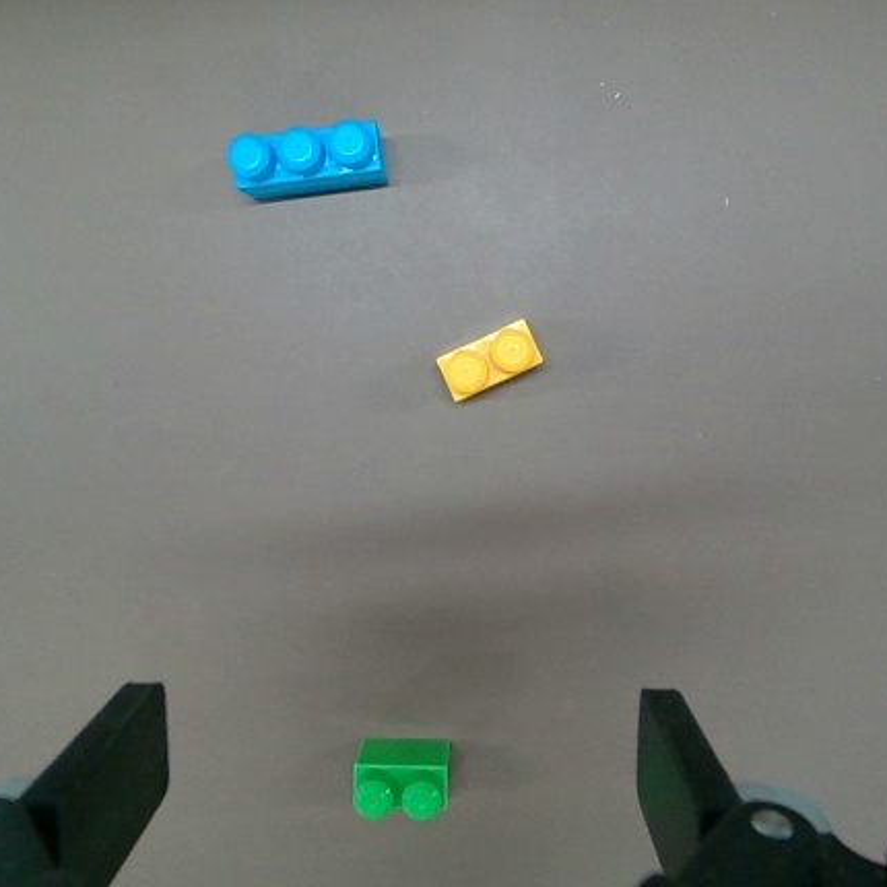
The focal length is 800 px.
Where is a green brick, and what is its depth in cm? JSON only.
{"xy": [399, 772], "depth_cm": 52.7}
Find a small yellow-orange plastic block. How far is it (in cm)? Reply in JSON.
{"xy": [500, 355], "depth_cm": 50.4}
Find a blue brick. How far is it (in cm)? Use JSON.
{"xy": [302, 159], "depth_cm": 49.4}
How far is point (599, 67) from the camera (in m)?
0.53
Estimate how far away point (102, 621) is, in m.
0.57
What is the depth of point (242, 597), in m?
0.56
